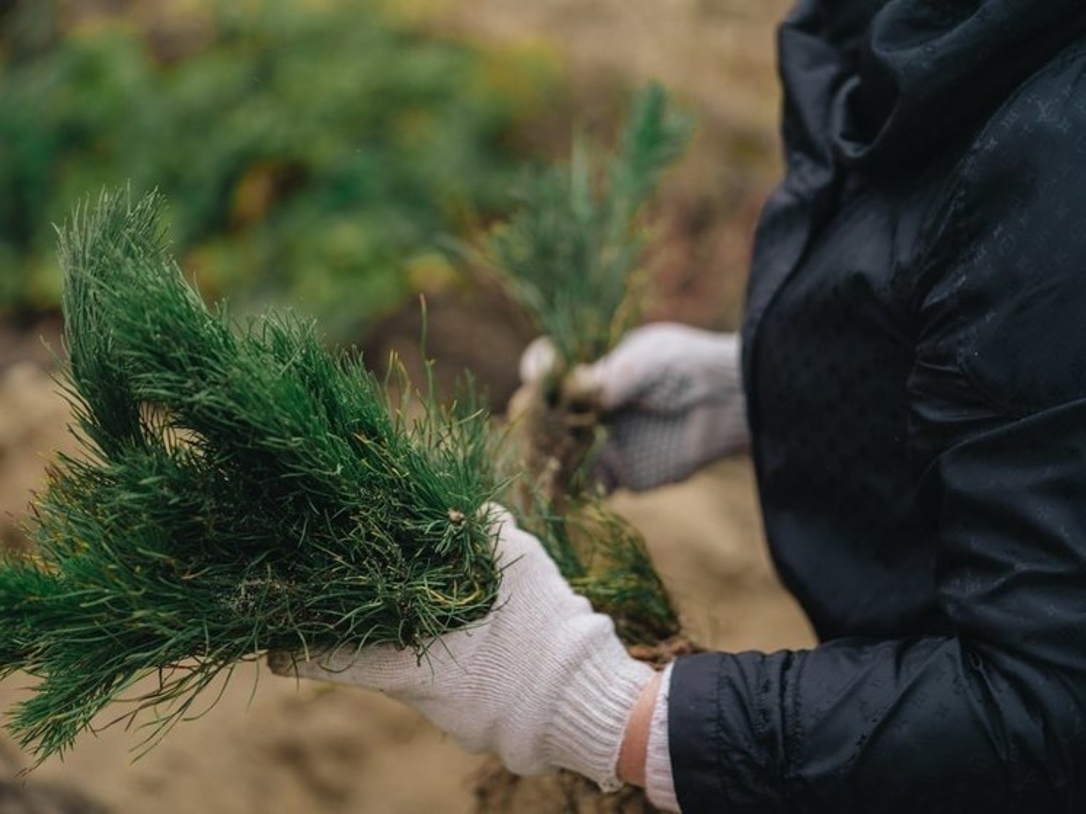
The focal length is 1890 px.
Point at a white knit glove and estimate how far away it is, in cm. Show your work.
Location: (513, 673)
Edges: (271, 656), (641, 688)
Size in the image = sqrt((641 - 271)^2 + (688 - 656)^2) = 371 px
True size: about 18.9 cm
Distance = focal length * true size / size in the image = 1890 * 18.9 / 371 = 96.3 cm
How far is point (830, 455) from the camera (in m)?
1.04
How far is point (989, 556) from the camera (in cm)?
89.6
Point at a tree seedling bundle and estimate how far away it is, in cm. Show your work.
Location: (583, 273)
Edges: (545, 488), (649, 86)
Size in the image = sqrt((649 - 545)^2 + (488 - 86)^2) = 415 px
True size: about 30.9 cm
Distance = focal length * true size / size in the image = 1890 * 30.9 / 415 = 140.7 cm
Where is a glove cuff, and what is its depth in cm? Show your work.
Location: (597, 712)
Edges: (580, 773), (609, 621)
Size in the image = sqrt((609 - 580)^2 + (773 - 621)^2) = 155 px
True size: about 7.9 cm
Distance = focal length * true size / size in the image = 1890 * 7.9 / 155 = 96.3 cm
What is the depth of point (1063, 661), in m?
0.87
